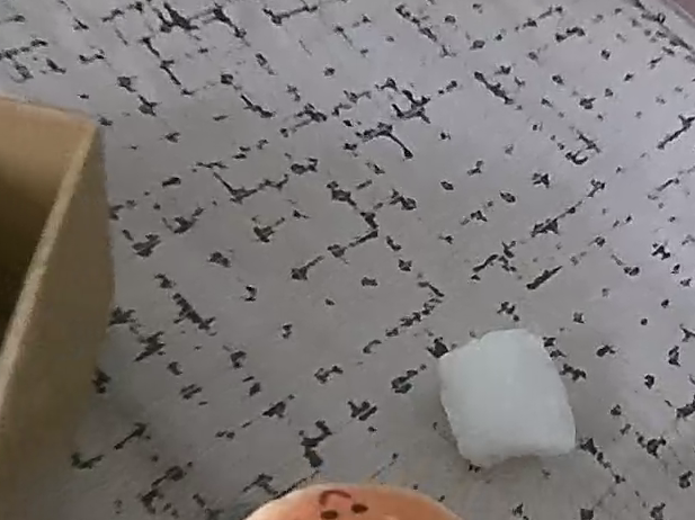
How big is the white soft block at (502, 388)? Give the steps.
Actual size ≈ 4.5 cm
Opposite edges: (488, 332), (519, 458)
Apparent size = sqrt((519 - 488)^2 + (458 - 332)^2) = 130 px
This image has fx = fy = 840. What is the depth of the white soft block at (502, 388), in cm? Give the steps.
Distance = focal length * actual size / apparent size = 840 * 4.5 / 130 = 29.1 cm
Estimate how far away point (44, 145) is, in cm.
21.3
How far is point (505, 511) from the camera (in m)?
0.286
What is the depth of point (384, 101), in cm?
37.4
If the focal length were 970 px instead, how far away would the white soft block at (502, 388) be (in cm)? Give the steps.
Distance = focal length * actual size / apparent size = 970 * 4.5 / 130 = 33.6 cm
